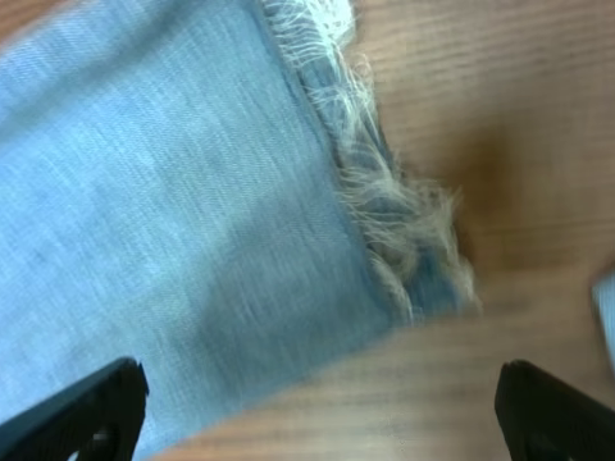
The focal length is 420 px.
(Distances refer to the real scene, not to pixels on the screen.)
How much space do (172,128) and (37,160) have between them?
0.184ft

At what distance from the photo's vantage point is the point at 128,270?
0.496ft

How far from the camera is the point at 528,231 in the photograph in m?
0.114

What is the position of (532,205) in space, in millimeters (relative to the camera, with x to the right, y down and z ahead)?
(62, -7, 112)

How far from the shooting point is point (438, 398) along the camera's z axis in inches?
5.16

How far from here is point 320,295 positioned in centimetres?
13.4

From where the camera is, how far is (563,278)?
11.4cm

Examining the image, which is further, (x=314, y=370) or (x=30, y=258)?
(x=30, y=258)

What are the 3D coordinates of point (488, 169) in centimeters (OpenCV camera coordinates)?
(5.0, -1.7, 11.3)

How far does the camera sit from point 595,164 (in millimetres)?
106

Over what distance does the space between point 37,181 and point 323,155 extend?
0.351ft

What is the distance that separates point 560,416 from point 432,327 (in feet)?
0.188

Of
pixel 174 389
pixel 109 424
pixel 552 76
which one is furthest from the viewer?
pixel 174 389

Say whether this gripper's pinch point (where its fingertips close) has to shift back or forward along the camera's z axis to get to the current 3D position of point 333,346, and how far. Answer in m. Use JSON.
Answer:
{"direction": "forward", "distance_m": 0.042}

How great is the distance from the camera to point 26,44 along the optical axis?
0.142 metres

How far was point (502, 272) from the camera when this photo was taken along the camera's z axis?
0.386ft

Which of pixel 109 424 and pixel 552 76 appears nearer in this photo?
pixel 109 424

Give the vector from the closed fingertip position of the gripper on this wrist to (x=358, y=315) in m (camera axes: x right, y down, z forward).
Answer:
(0.013, -0.007, 0.037)

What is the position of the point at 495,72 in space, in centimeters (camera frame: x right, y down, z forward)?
(5.0, -4.2, 10.7)

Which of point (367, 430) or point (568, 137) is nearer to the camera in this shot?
point (568, 137)

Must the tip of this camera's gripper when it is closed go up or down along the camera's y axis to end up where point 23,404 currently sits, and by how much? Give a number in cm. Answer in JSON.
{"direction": "down", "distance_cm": 4.0}

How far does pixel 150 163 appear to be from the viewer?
0.140 m

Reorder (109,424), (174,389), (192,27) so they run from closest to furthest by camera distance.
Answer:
1. (109,424)
2. (192,27)
3. (174,389)

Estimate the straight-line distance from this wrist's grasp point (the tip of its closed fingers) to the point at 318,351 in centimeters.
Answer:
4.4

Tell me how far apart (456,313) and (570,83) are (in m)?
0.070

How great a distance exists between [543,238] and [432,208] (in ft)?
0.103
